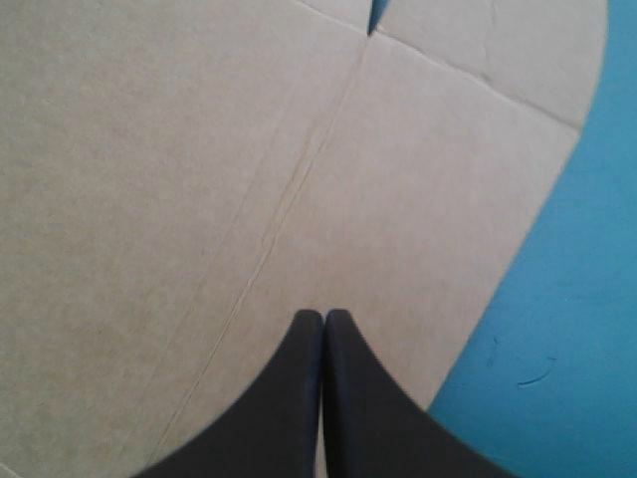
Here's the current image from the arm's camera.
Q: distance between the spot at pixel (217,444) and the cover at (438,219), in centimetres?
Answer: 18.6 cm
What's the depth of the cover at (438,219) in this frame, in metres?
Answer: 0.235 m
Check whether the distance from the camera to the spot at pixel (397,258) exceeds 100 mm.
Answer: yep
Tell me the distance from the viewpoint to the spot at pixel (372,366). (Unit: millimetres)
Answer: 91 mm
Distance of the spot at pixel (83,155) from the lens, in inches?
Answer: 10.2 in
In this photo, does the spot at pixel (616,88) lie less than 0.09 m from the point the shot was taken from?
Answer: nope
